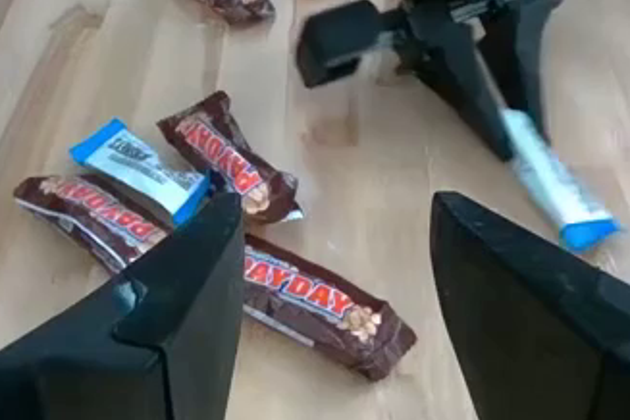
The brown Payday bar at (201, 130): nearer than 0.31 m to the end effector's fingertips? (Y/N)
Answer:
Y
